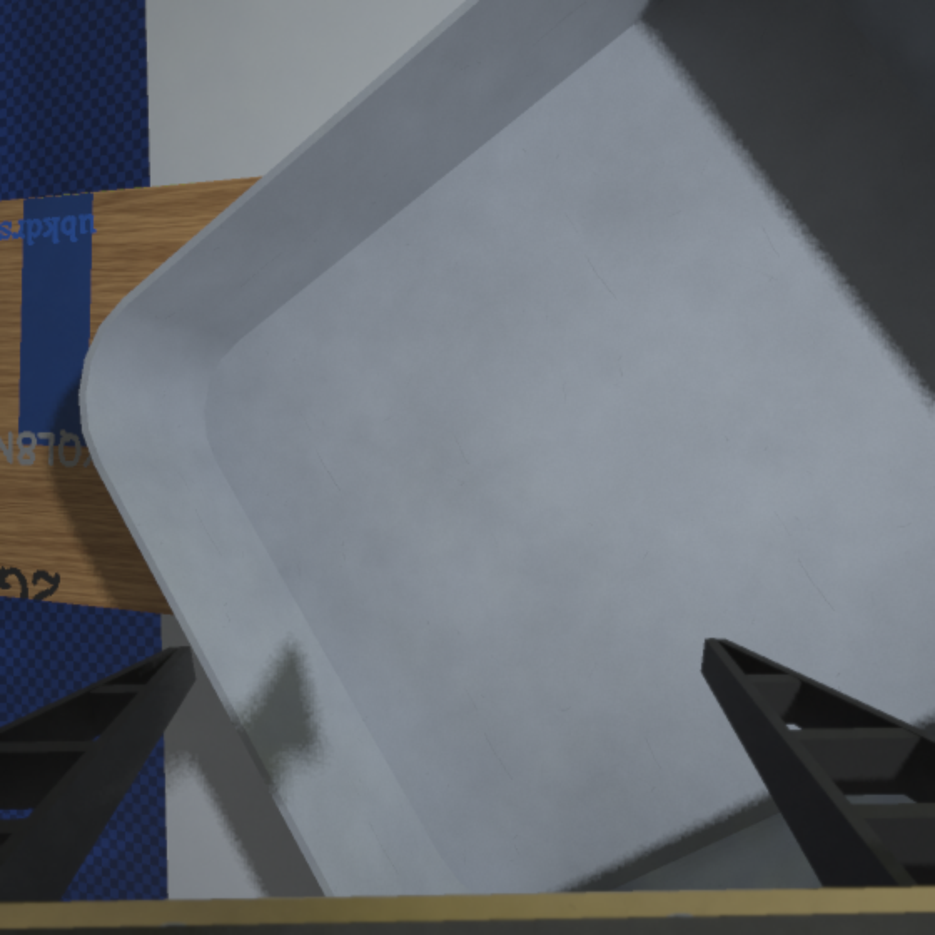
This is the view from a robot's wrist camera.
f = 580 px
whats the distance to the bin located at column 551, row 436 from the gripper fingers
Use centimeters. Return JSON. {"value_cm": 14.7}
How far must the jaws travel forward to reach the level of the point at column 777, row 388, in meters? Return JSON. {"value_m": 0.128}
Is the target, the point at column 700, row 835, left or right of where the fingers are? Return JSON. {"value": "right"}
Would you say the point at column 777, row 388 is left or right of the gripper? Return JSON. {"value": "right"}
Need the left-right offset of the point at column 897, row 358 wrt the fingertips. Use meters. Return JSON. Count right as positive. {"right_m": 0.151}
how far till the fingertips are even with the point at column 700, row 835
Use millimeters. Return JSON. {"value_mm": 87}
